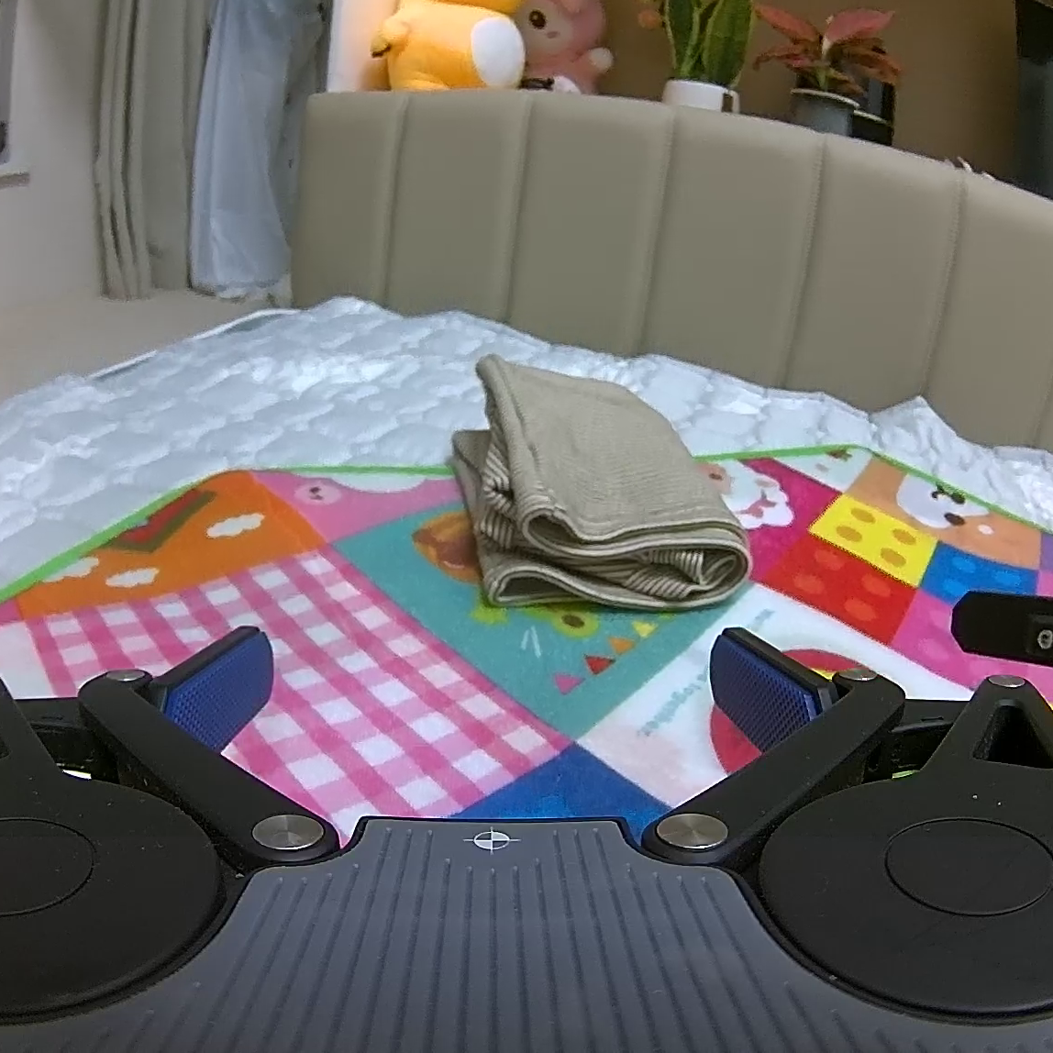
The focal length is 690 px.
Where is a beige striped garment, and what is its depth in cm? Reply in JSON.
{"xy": [593, 494], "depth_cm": 39.2}
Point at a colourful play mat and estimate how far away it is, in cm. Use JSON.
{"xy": [341, 669], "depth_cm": 30.5}
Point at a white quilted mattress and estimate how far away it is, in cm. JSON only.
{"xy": [231, 412], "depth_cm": 59.3}
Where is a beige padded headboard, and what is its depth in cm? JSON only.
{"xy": [763, 247], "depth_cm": 74.2}
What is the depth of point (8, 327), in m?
1.222
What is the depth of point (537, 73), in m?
1.131
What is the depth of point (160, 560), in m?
0.355
